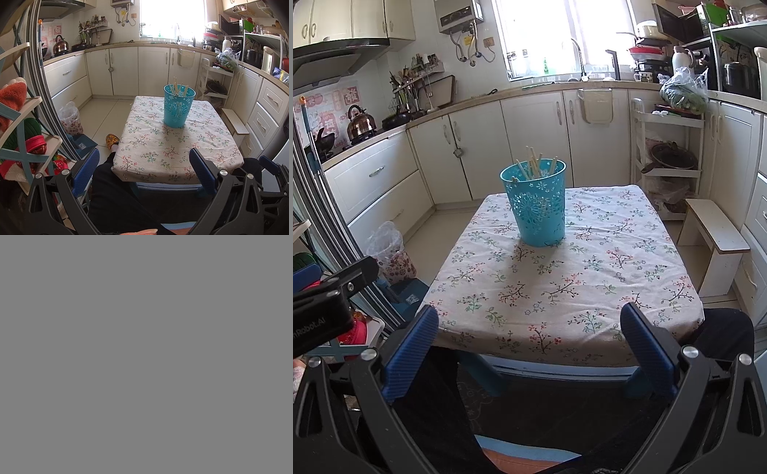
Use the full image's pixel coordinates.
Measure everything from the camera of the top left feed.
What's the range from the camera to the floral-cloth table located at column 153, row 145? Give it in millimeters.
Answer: 397 mm
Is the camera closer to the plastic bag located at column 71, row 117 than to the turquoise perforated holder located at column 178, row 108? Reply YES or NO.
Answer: NO
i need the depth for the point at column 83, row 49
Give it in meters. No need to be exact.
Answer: 1.23 m
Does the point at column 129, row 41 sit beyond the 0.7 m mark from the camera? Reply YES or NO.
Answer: YES
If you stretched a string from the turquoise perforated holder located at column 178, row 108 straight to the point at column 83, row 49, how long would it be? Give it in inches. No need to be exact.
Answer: 64 in
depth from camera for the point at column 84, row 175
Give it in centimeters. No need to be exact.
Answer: 7 cm
